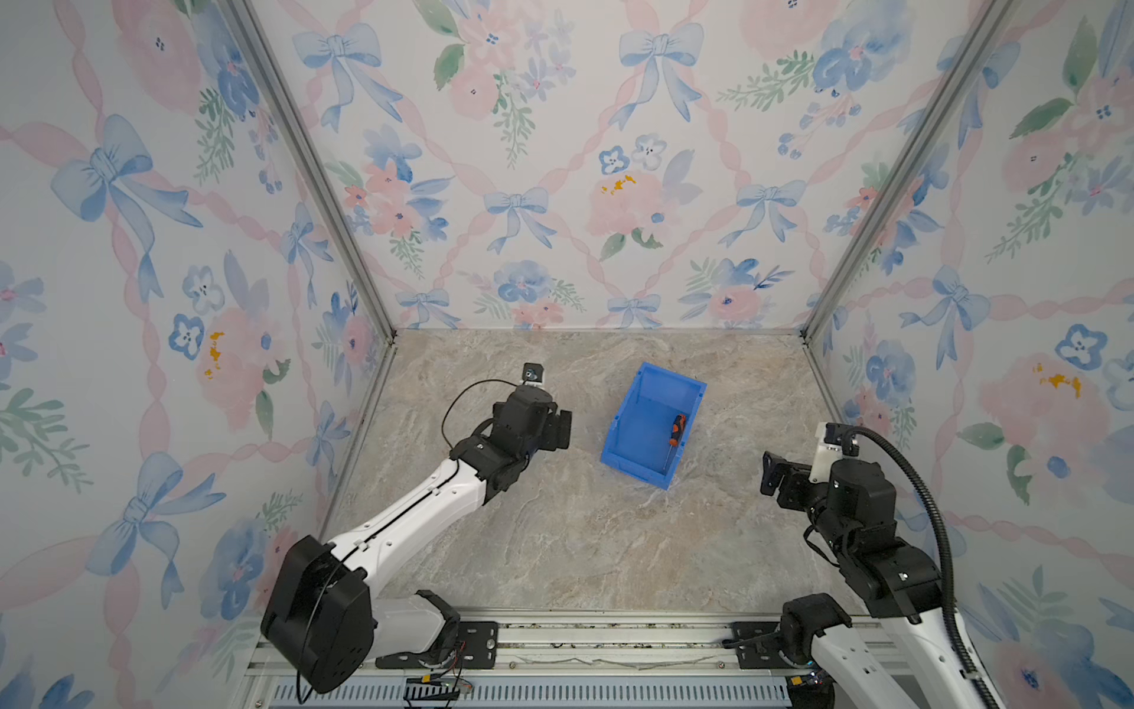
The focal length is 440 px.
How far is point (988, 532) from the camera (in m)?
0.719
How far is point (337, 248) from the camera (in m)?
1.010
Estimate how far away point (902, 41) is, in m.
0.744
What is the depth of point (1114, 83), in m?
0.556
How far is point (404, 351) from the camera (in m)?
1.185
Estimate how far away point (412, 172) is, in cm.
92.3
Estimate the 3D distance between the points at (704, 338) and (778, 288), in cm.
22.2
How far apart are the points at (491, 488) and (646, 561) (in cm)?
42.2
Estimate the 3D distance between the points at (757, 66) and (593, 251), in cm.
47.0
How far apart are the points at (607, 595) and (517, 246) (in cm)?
78.4
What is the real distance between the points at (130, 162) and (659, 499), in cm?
95.7
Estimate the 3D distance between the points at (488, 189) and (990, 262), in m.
0.924
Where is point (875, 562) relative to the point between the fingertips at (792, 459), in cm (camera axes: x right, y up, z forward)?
-2.4, -7.4, -24.0
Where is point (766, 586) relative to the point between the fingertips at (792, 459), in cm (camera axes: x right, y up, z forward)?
-1.2, -24.9, 7.3
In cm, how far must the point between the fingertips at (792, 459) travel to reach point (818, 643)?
26.9
